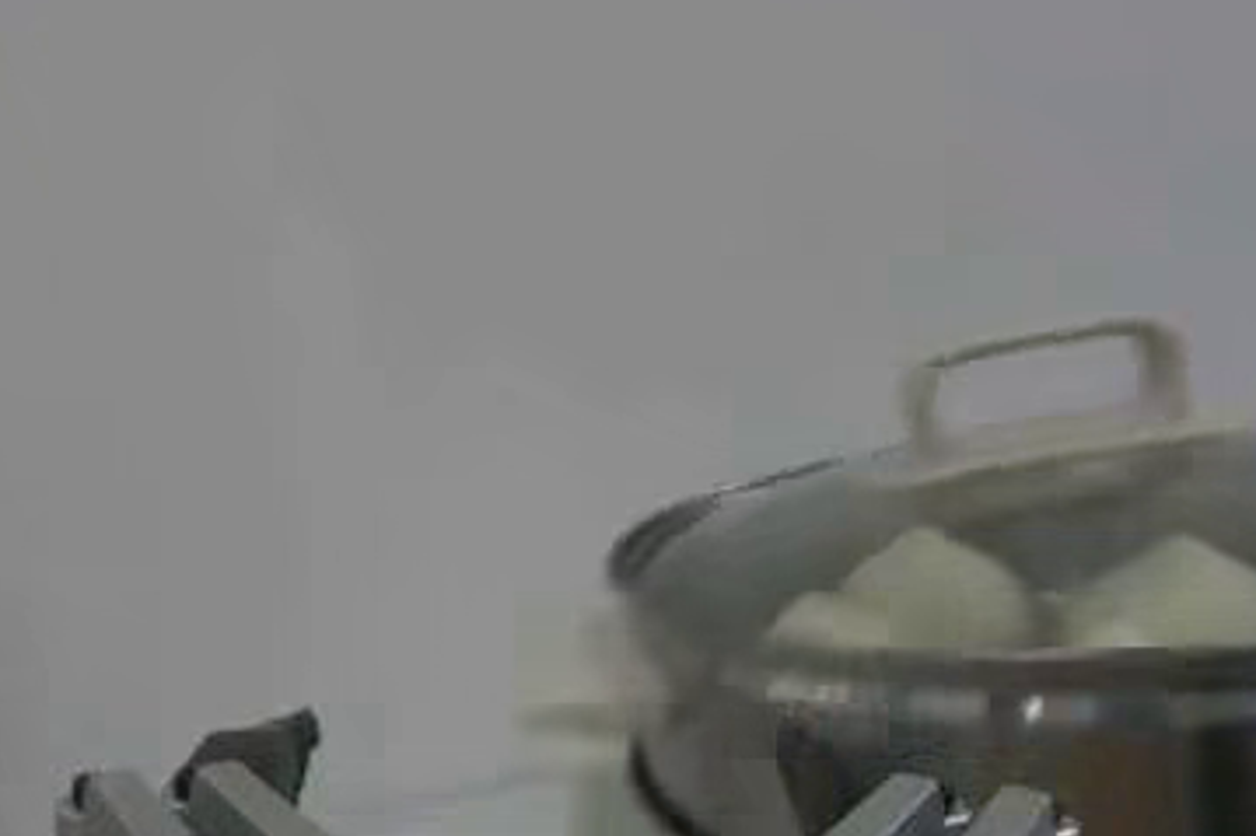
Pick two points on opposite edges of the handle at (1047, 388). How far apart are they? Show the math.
True size ≈ 18.1 cm
Edges: (905, 408), (1182, 371)
Size in pixels = √((1182 − 905)² + (408 − 371)²) = 279 px
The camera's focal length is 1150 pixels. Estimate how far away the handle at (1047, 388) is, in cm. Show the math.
Depth = focal length × true size / size in pixels = 1150 × 18.1 / 279 = 74.6 cm
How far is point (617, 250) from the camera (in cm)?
71.1
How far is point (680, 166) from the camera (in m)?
0.706
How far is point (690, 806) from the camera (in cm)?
34.9
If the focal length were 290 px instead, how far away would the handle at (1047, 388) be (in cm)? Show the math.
Depth = focal length × true size / size in pixels = 290 × 18.1 / 279 = 18.8 cm
